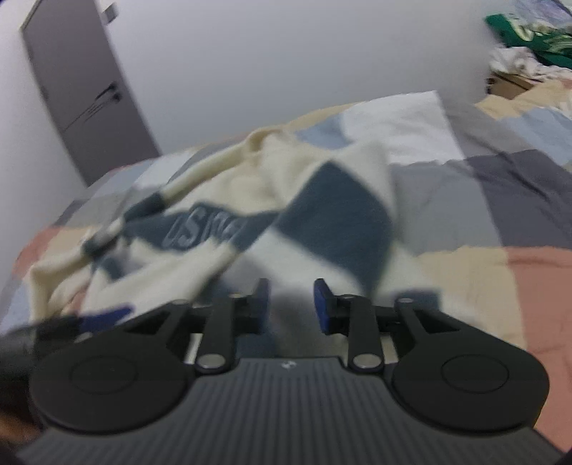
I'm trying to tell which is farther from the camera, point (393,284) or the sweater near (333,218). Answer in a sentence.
As for point (393,284) and the sweater near (333,218), the farther away is the sweater near (333,218).
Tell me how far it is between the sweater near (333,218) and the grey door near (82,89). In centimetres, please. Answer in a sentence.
The estimated distance from the grey door near (82,89) to the sweater near (333,218) is 174.4 centimetres.
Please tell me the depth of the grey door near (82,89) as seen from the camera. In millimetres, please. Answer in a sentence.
The z-distance from the camera to the grey door near (82,89) is 1065 millimetres.
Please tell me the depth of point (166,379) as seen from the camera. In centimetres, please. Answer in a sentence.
Point (166,379) appears at a camera distance of 4.7 centimetres.
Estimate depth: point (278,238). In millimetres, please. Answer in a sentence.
The z-distance from the camera to point (278,238) is 220 millimetres.
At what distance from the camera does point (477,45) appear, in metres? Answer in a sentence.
The range from the camera to point (477,45) is 0.642 metres.
